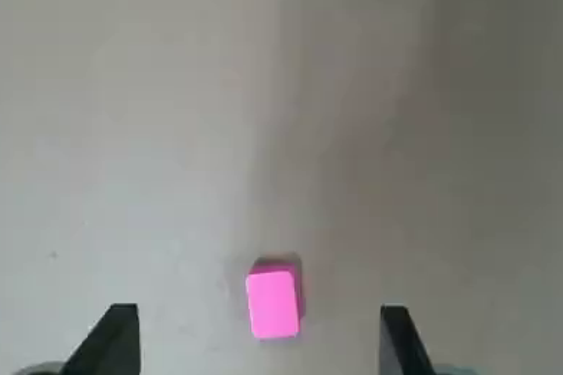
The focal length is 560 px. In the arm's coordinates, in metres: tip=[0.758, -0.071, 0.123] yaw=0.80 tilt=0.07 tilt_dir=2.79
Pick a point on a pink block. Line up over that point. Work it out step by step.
Pink block: pixel (275, 308)
Spot straight below the gripper: (286, 231)
Gap right in the image ≈ -0.005 m
Gap up in the image ≈ -0.036 m
Image right, in the arm's axes = (cos(yaw), sin(yaw)) = (cos(0.80), sin(0.80)) = (0.697, 0.717)
Image up, in the arm's axes = (-sin(yaw), cos(yaw)) = (-0.717, 0.697)
Move = gap right × image right + gap up × image up = -0.005 × (0.697, 0.717) + (-0.036) × (-0.717, 0.697) = (0.022, -0.029) m
Goal = tip + move = (0.758, -0.071) + (0.022, -0.029) = (0.780, -0.100) m
Length of the move = √(0.022² + (-0.029)²) = 0.036 m
Lined up to begin with (within 0.02 m)? 0.036 ≥ 0.02, so no
